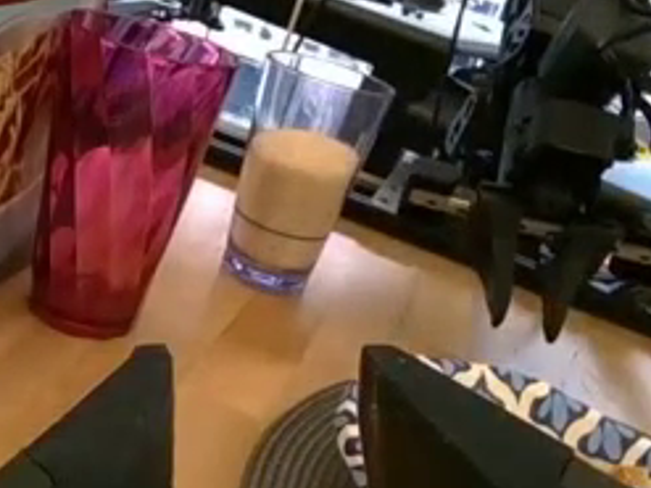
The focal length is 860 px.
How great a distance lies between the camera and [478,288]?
708mm

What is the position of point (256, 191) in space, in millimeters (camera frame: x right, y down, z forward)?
(-46, -34, 554)

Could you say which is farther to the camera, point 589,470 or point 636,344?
point 636,344

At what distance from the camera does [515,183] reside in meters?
0.591

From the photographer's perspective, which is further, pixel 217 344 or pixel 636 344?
pixel 636 344

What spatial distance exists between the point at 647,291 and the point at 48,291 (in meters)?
0.510

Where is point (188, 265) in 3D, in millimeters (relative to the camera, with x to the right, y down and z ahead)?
(-93, 14, 564)

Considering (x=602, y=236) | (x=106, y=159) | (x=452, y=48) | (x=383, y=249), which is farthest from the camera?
(x=452, y=48)

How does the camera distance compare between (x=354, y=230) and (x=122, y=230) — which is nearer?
(x=122, y=230)

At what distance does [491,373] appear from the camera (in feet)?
1.488

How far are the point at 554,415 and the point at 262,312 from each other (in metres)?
0.181

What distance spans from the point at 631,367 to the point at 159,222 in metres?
0.403

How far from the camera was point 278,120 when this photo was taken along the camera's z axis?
0.541 meters

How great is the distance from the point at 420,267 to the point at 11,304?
0.361 meters

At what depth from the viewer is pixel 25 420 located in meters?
0.356

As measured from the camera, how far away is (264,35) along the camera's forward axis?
120.4 cm

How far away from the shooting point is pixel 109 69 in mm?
380

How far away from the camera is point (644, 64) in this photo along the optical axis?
58.2 centimetres

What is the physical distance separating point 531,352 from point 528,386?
182 mm

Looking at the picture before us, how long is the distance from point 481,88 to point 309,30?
500 mm

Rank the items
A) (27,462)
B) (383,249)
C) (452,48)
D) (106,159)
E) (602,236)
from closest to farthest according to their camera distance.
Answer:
(27,462), (106,159), (602,236), (383,249), (452,48)

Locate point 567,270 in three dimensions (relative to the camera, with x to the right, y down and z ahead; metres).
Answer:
(0.153, 0.017, 0.583)

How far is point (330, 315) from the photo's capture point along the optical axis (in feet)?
1.863
